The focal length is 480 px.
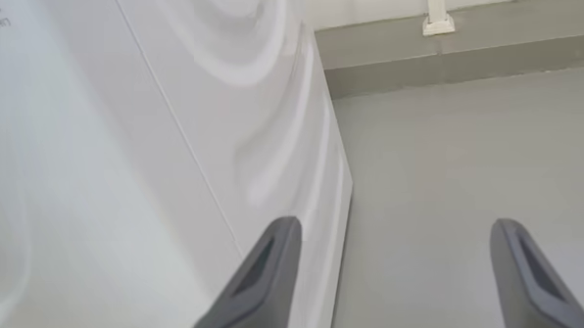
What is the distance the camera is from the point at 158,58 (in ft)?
1.03

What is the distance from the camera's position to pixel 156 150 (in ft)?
1.00

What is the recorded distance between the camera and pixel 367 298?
62.8 cm

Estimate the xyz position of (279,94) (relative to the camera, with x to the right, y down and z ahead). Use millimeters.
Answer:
(-11, -73, 520)

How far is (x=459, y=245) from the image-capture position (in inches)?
25.65

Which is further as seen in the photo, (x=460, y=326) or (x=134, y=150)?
(x=460, y=326)

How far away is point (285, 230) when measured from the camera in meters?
0.10

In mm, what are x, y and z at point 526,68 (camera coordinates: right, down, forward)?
(508, -213, 986)

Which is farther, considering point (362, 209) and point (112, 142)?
point (362, 209)

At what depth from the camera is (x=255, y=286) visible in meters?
0.09

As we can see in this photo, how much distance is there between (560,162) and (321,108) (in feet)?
1.33

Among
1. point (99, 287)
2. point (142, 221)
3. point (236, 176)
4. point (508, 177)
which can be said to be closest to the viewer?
point (142, 221)

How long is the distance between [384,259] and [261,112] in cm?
32.5

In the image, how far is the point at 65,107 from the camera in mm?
267

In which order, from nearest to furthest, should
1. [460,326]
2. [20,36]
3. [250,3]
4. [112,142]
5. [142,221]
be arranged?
1. [20,36]
2. [112,142]
3. [142,221]
4. [250,3]
5. [460,326]

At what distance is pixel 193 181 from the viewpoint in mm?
336

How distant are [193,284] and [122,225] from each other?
2.37 inches

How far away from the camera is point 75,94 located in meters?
0.26

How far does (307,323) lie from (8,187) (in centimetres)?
30.2

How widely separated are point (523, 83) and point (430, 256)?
0.53 m

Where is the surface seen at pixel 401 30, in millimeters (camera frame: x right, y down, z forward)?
(275, -337, 1201)

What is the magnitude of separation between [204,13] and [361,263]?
431 millimetres

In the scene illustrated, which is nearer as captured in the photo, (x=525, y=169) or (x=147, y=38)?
(x=147, y=38)
